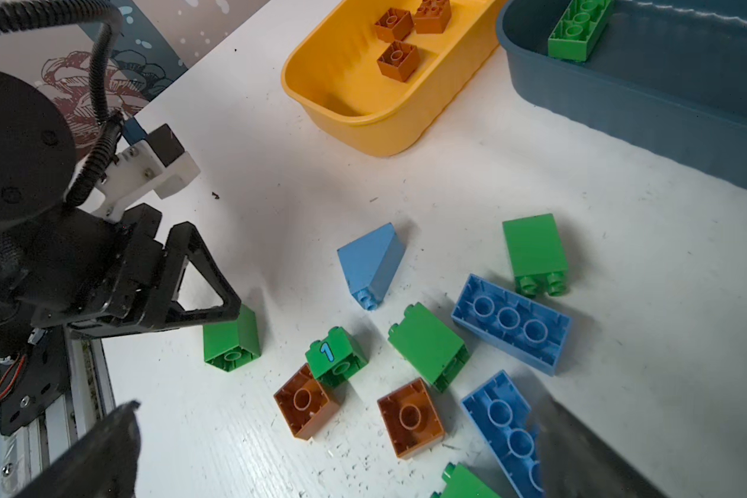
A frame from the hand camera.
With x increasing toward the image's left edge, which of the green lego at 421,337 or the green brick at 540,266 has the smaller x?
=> the green brick
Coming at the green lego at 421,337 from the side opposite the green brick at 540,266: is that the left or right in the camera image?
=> left
